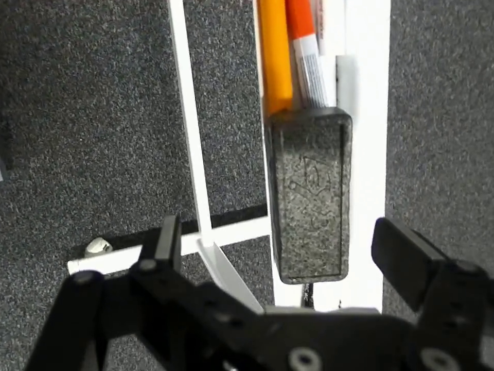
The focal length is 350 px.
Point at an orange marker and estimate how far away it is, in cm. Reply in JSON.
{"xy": [275, 51], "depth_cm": 23.6}
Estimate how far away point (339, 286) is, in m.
0.305
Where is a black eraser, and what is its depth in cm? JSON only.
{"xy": [312, 199], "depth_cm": 23.7}
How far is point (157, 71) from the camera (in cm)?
97.3
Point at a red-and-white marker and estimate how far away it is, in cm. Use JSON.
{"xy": [309, 62], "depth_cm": 24.9}
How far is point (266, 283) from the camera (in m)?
1.247
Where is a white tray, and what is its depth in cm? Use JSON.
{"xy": [368, 181], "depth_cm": 27.4}
